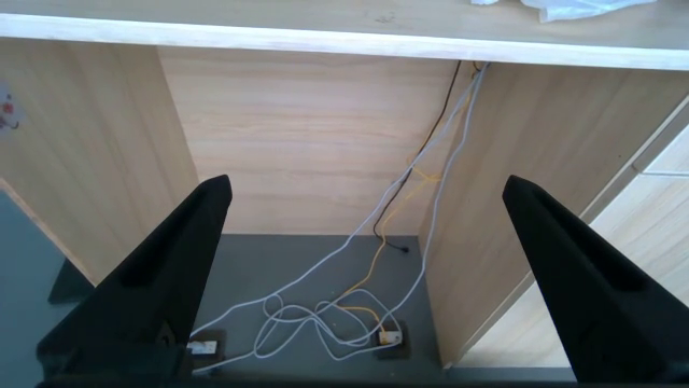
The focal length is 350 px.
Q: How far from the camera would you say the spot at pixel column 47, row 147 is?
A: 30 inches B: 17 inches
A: B: 17 inches
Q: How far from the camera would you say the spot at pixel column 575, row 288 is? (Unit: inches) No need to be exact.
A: 4 inches
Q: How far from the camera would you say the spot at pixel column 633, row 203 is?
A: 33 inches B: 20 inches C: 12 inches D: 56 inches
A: B: 20 inches
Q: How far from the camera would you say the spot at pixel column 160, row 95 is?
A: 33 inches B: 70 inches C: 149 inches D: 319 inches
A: A: 33 inches
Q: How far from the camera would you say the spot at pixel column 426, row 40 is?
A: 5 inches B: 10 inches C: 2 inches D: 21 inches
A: B: 10 inches
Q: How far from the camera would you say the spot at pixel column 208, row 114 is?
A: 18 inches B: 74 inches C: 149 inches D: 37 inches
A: D: 37 inches
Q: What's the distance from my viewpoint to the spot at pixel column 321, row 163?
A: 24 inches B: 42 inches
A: B: 42 inches
